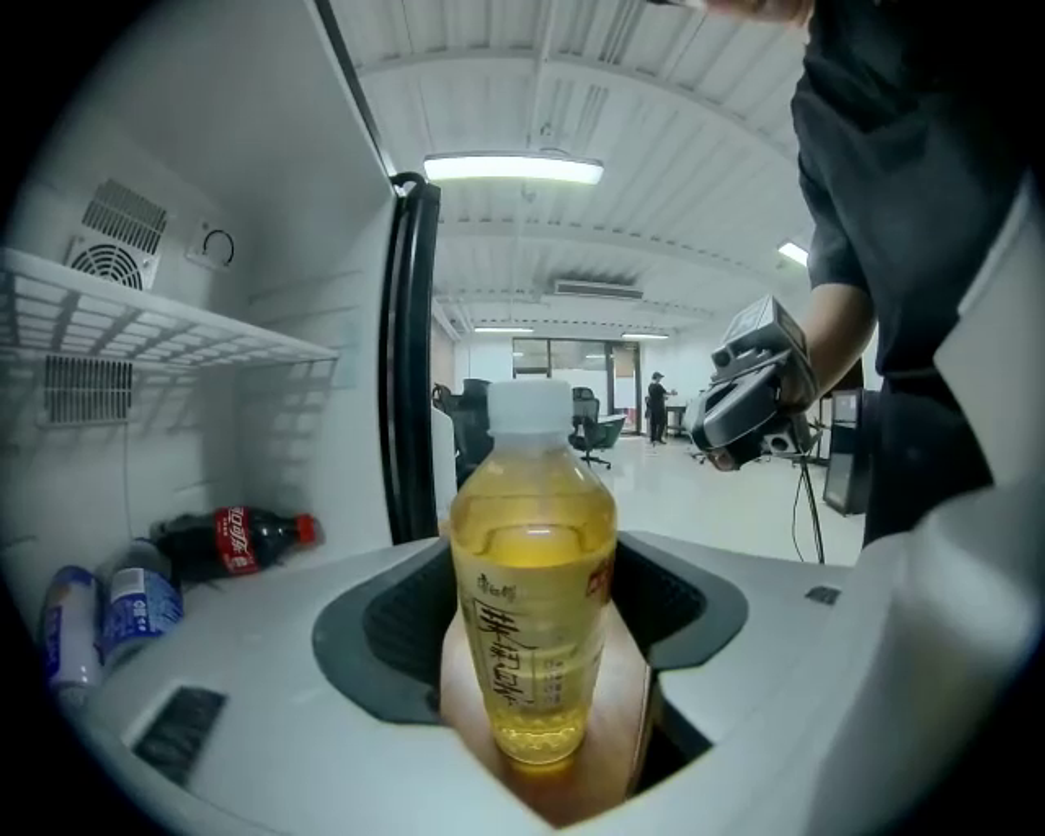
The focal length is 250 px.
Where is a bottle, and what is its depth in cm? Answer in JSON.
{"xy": [531, 521], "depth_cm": 7.6}
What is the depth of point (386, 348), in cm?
21.5
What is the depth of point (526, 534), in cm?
7.5
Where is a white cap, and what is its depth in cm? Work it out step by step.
Location: (524, 407)
Edges: (530, 381), (530, 433)
Size in the image = 433 − 381 = 52 px
True size ≈ 1.8 cm
Distance = focal length × true size / size in the image = 250 × 1.8 / 52 = 8.7 cm
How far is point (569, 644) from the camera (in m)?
0.074
